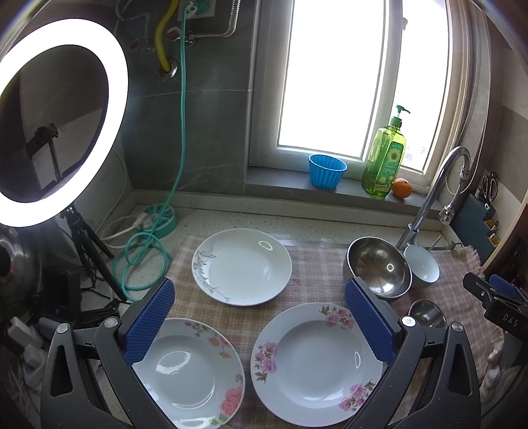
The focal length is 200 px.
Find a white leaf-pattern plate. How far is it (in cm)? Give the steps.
Position in the image: (241, 265)
Edges: (191, 267), (291, 267)
Apparent span = 291 - 191 = 100 px
Actual span ≈ 18.0 cm
Depth = focal length · actual span / apparent span = 200 · 18.0 / 100 = 36.0 cm
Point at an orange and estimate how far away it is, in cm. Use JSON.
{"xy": [402, 189], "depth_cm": 53.2}
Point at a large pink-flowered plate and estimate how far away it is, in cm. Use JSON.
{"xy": [316, 368], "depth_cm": 23.1}
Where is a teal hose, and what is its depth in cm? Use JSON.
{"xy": [134, 259], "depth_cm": 37.7}
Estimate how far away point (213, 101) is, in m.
0.39
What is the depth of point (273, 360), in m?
0.23
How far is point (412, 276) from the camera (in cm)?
31.4
